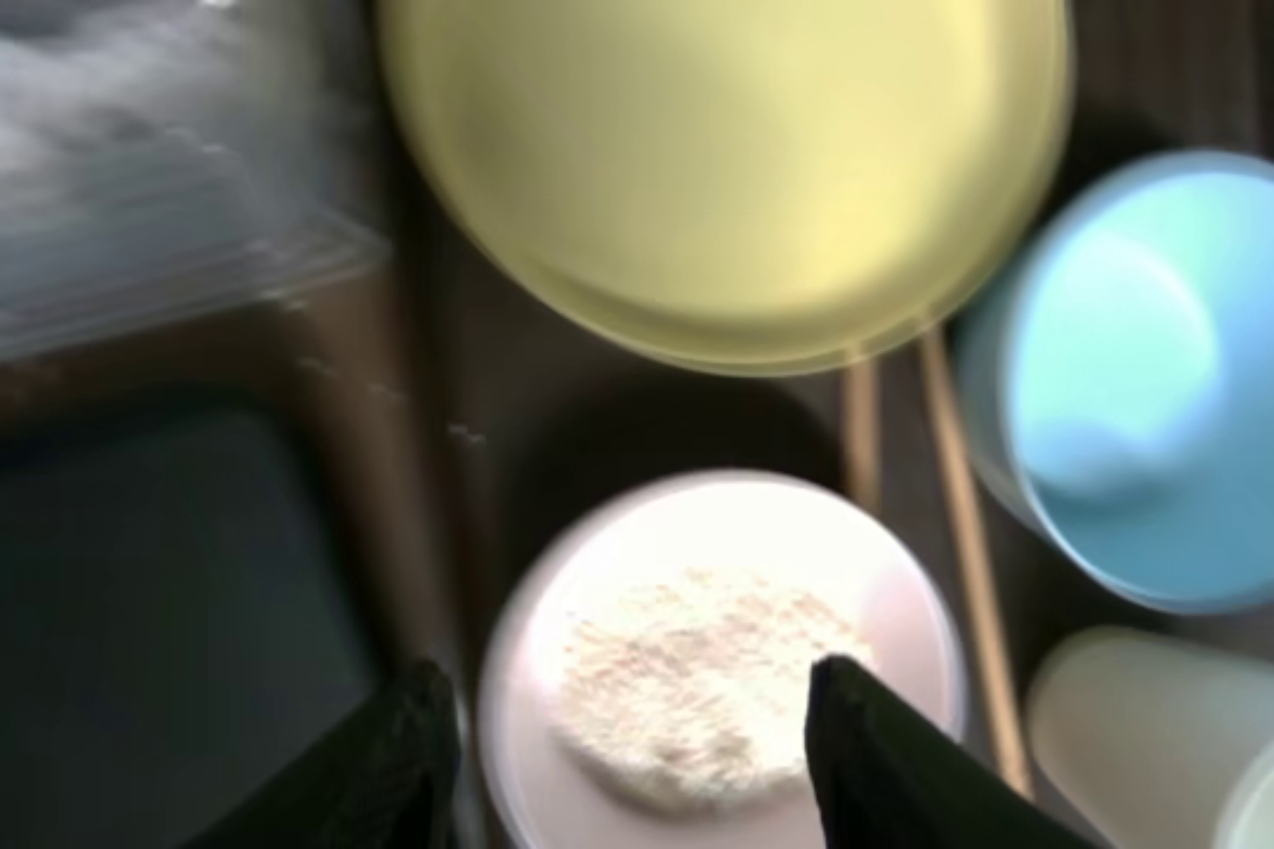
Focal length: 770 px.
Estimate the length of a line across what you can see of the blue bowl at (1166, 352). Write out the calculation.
Real size ≈ 12.1 cm
Opposite edges: (1164, 156), (1164, 609)
Size in the image = 609 − 156 = 453 px
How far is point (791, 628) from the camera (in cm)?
23.8
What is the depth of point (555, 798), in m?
0.223
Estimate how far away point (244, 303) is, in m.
0.216
